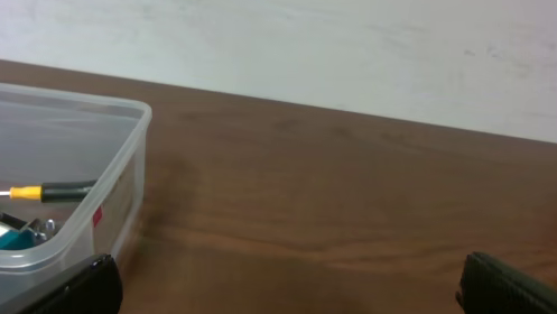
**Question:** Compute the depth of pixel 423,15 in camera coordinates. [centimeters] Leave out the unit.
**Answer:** 52.2

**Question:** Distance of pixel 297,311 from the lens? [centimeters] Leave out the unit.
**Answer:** 28.3

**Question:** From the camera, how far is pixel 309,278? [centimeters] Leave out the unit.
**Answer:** 31.0

